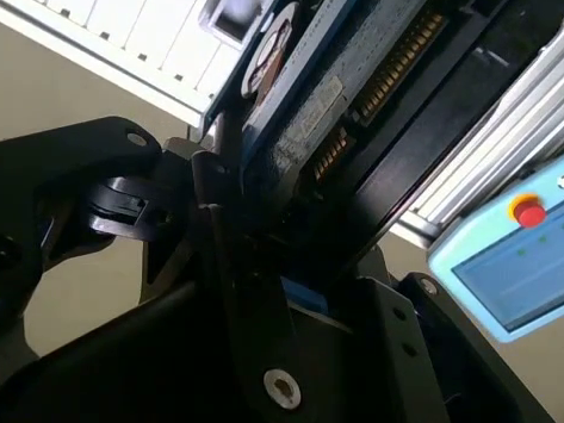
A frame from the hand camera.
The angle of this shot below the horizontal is 55 degrees.
